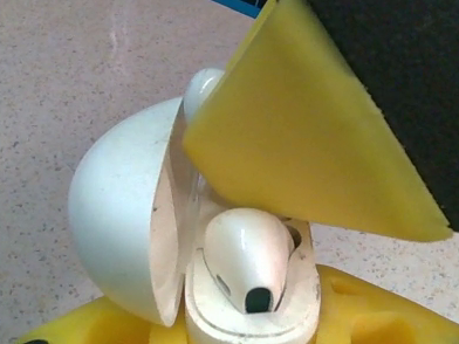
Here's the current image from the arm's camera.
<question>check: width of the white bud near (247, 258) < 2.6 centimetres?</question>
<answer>Yes.</answer>
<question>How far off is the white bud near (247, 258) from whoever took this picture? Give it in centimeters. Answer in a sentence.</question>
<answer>The distance from the camera to the white bud near (247, 258) comes out to 6.3 centimetres.</answer>
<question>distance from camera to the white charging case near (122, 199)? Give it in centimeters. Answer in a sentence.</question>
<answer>From the viewpoint of this photo, the white charging case near (122, 199) is 6.1 centimetres away.</answer>
